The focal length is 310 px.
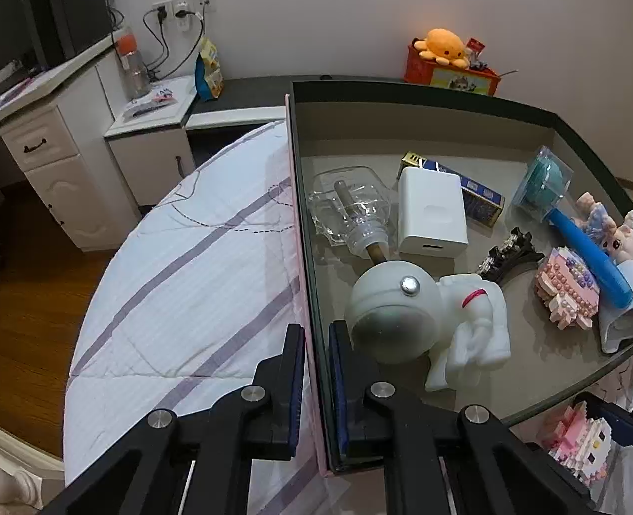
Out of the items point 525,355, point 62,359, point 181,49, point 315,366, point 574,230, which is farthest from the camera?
point 181,49

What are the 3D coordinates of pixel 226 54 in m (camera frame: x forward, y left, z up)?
(0.944, 0.339, 0.769)

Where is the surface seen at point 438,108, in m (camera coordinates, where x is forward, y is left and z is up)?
(0.221, -0.102, 0.124)

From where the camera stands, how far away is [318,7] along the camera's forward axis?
82.6 centimetres

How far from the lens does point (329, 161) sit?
0.22 m

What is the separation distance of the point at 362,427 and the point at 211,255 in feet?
0.45

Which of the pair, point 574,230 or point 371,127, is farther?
point 371,127

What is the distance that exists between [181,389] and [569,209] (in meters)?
0.33

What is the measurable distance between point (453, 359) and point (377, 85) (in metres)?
0.20

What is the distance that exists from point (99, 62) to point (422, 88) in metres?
1.03

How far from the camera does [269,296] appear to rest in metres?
0.16

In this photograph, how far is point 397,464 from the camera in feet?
0.17

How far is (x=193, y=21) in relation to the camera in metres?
0.79

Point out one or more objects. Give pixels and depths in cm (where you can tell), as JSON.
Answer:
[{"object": "striped cloth", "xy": [181, 275], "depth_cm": 16.6}, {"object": "charger", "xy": [430, 220], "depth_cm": 16.0}, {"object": "glass bottle", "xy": [350, 210]}, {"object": "shallow box", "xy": [420, 93], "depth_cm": 21.1}, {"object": "white astronaut", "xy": [420, 320], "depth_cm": 10.6}, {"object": "desk", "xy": [47, 125]}]

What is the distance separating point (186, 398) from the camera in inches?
4.95

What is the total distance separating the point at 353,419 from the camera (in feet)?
0.23

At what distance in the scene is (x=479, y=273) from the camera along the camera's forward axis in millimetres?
155

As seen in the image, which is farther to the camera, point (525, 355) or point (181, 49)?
point (181, 49)
